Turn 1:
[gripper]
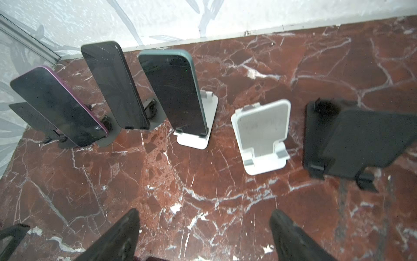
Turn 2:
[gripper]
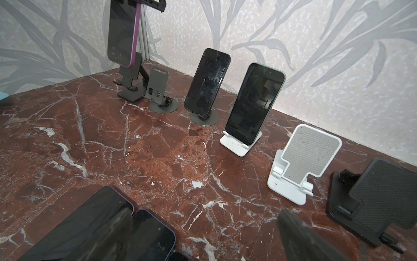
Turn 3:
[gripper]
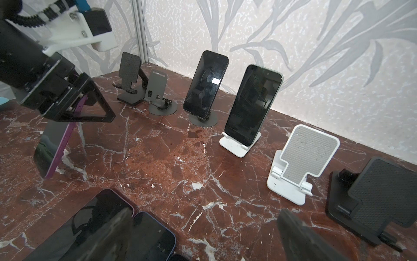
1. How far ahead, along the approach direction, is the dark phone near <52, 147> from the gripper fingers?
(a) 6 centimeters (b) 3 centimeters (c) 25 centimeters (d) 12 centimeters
d
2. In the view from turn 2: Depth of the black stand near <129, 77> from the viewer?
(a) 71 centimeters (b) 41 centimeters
b
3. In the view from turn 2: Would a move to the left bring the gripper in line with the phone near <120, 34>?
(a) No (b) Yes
b
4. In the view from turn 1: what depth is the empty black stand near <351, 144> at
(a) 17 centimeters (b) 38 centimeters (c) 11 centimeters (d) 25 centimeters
a
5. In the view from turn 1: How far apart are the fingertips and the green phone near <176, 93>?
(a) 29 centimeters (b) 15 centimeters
b
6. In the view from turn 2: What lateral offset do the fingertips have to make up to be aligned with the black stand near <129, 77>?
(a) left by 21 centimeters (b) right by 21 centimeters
a
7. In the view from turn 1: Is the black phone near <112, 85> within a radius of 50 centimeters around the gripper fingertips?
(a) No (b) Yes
b
